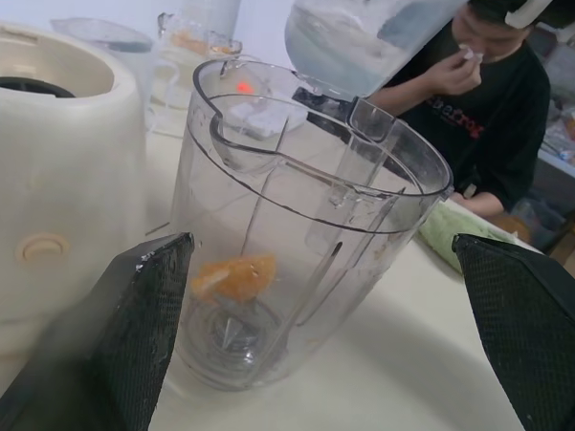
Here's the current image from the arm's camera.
<question>I wonder if the surface at (384, 392) is further away from the camera than the surface at (109, 291).
A) Yes B) No</question>
<answer>A)</answer>
<question>Please tell me the depth of the orange segments seen at (235, 276) as seen from the camera.
A) 0.17 meters B) 0.32 meters</question>
<answer>A)</answer>
<question>Need depth of the surface at (518, 391) from the camera.
A) 0.05 meters B) 0.07 meters C) 0.11 meters</question>
<answer>B)</answer>
<question>nearer the camera? the surface at (225, 285) or the surface at (107, 36)
A) the surface at (107, 36) B) the surface at (225, 285)</question>
<answer>B)</answer>
